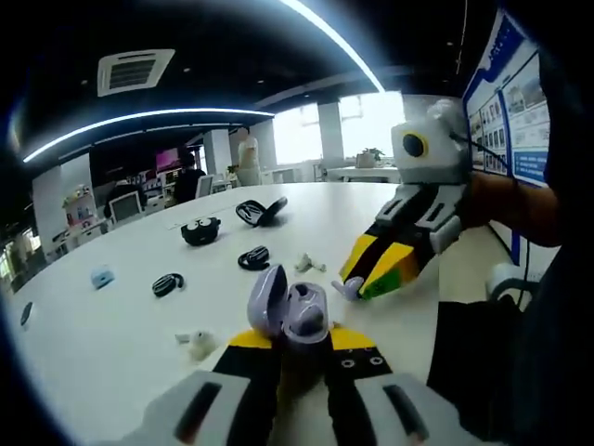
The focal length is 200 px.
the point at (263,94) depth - 3.65 m
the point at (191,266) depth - 0.24 m
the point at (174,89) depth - 2.18 m
